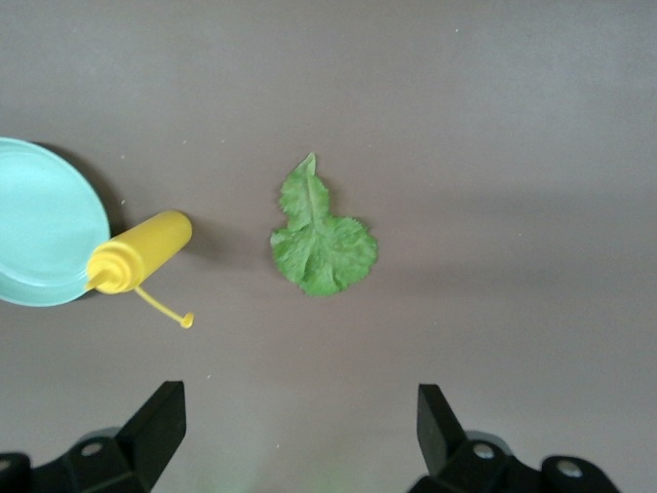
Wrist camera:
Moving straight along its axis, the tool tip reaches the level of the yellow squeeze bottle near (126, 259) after 7 inches.
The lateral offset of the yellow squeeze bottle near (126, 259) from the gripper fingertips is 6 inches left.
